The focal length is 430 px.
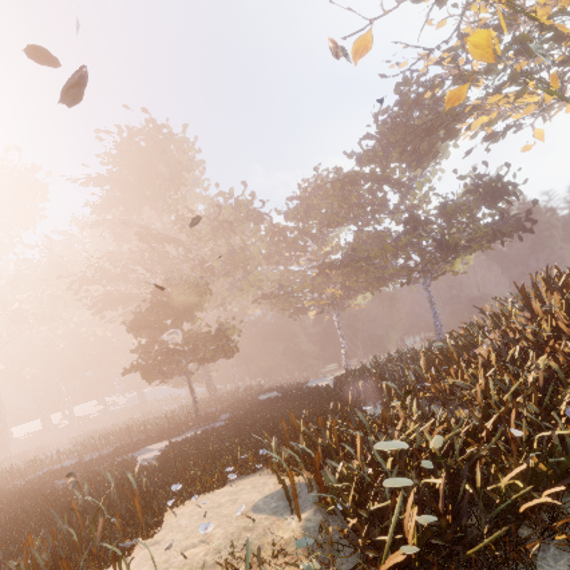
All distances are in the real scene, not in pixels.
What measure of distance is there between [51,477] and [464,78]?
97.1 feet

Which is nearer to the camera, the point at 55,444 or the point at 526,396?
the point at 526,396

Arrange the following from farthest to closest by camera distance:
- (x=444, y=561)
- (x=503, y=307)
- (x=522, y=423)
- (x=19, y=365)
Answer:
(x=19, y=365), (x=503, y=307), (x=522, y=423), (x=444, y=561)

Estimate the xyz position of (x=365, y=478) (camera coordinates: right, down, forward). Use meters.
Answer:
(1.31, 3.18, 6.73)

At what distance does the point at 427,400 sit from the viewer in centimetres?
1266

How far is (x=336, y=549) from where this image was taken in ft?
19.3

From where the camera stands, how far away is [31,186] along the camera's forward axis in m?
53.6

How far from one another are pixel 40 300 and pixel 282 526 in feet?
168

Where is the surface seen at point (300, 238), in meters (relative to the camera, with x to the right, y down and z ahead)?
(1.41, -4.38, 44.59)

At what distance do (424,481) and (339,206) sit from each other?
33361 mm

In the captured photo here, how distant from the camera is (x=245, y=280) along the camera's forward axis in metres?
42.8

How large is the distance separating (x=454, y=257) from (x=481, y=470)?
91.1 feet

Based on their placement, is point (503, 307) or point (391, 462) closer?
point (391, 462)

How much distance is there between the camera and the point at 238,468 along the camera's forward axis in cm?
1015

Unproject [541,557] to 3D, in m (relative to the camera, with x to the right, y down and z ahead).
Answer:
(3.23, 3.46, 5.23)

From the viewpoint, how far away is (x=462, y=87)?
30.4 ft

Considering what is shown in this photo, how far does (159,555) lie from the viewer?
662 centimetres

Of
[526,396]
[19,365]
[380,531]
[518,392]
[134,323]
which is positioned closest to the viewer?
[380,531]

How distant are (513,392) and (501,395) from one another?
37cm

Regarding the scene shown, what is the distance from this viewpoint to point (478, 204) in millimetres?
31333

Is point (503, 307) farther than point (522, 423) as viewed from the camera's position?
Yes

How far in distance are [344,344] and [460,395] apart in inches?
1423

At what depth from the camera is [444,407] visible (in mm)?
11212
